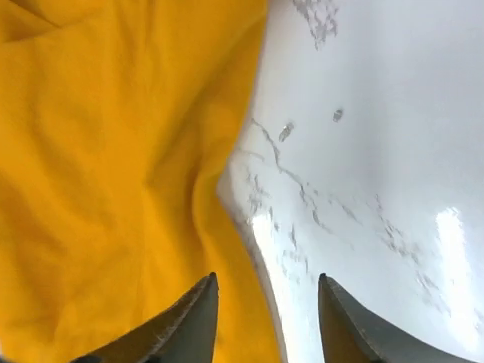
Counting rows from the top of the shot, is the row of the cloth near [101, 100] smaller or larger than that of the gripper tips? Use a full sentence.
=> The row number is smaller for the cloth near [101, 100].
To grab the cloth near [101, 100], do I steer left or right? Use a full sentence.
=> For alignment with the cloth near [101, 100], the direction of travel is left.
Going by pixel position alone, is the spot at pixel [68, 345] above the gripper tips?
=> No.
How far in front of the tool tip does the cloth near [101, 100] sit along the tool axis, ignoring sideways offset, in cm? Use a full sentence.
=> The along-axis distance from the fingertips to the cloth near [101, 100] works out to 10.6 cm.
